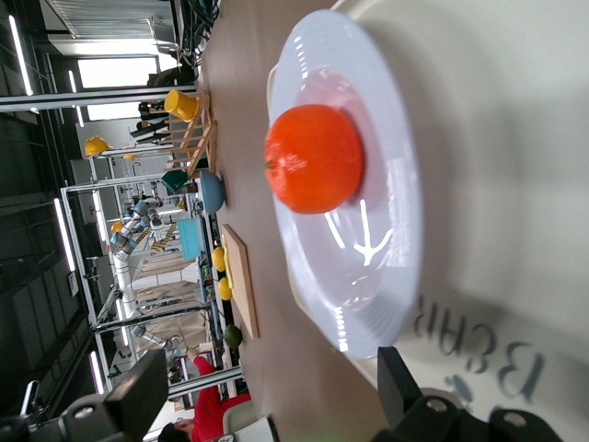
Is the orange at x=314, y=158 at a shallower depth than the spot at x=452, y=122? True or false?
false

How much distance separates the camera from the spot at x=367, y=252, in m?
The depth is 0.262 m.

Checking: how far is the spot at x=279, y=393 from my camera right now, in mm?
Roughly 760 mm from the viewpoint.

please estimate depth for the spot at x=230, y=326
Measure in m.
I'd estimate 1.328 m.

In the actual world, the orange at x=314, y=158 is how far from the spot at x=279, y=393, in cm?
That's roughly 67.5 cm.

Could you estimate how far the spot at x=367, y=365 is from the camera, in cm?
Maybe 28.6 cm.

